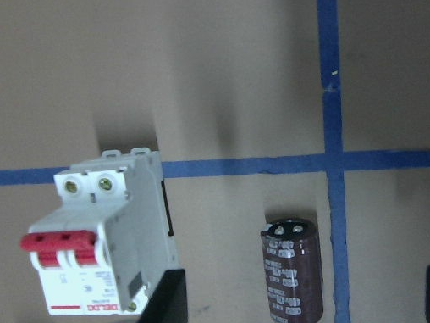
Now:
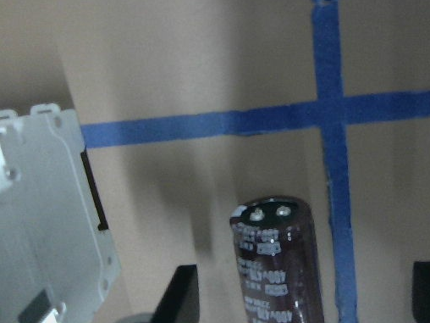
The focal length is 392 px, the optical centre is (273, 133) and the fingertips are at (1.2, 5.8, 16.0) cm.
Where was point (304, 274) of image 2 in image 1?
[309, 274]
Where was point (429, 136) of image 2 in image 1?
[403, 181]
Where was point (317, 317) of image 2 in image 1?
[318, 308]
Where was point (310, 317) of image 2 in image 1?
[313, 307]
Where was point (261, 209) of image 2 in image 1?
[282, 227]
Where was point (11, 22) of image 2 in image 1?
[122, 92]
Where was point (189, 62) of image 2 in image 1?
[238, 124]
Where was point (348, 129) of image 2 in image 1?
[345, 173]
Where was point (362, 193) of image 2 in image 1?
[355, 219]
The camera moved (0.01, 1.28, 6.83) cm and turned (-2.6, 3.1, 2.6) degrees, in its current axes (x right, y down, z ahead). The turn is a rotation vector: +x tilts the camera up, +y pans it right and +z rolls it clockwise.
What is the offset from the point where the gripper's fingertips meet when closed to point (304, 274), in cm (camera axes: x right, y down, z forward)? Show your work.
In image 1: (309, 274)
Lens distortion: small
Corrected for the turn = (309, 274) rotated by (2.6, -3.1, -2.6) degrees = (293, 252)
Shift in y = 252 - 274 = -22 px
Pixels from centre = 252 - 133 = 119 px
Depth = (focal length * move down - pixels from centre * move ahead) / shift = (392 * 1.28 - 119 * 6.83) / (-22) = (501.76 - 812.77) / (-22) = -311.01 / (-22) = 14.1 cm
Right of the camera = (x - centre x) * depth / focal length = (304 - 273) * 14.1 / 392 = 1.1 cm
Down from the camera = (y - centre y) * depth / focal length = (274 - 133) * 14.1 / 392 = 5.1 cm
From the fingertips = (right, down, depth) - fingertips = (1.1, 5.1, 14.1) - (1.2, 5.8, 16.0) = (-0.1, -0.7, -1.9) cm
If I closed now, would that point be between the fingertips? yes
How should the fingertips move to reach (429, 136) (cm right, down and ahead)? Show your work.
In image 1: (403, 181)
Lens distortion: small
Corrected for the turn = (403, 181) rotated by (2.6, -3.1, -2.6) degrees = (381, 157)
Shift in x = 381 - 429 = -48 px
Pixels from centre = 381 - 273 = 108 px
Depth = (focal length * move right - pixels from centre * move ahead) / shift = (392 * 0.01 - 108 * 6.83) / (-48) = (3.92 - 737.64) / (-48) = -733.72 / (-48) = 15.3 cm
Right of the camera = (x - centre x) * depth / focal length = (429 - 273) * 15.3 / 392 = 6.1 cm
Down from the camera = (y - centre y) * depth / focal length = (136 - 133) * 15.3 / 392 = 0.1 cm
From the fingertips = (right, down, depth) - fingertips = (6.1, 0.1, 15.3) - (1.2, 5.8, 16.0) = (4.9, -5.7, -0.7) cm
If I closed now, would that point be between the fingertips? no
